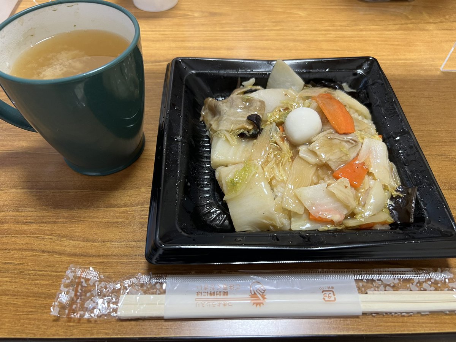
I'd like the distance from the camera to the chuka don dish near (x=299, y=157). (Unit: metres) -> approximately 0.279 metres
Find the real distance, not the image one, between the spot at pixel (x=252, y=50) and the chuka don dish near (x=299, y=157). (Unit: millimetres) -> approximately 169 millimetres
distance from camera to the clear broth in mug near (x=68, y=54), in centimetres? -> approximately 26.3 centimetres
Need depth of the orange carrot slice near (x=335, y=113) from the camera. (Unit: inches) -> approximately 11.5 inches
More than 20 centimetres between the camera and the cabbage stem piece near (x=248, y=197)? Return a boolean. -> true
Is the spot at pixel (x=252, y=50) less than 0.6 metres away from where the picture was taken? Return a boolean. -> true
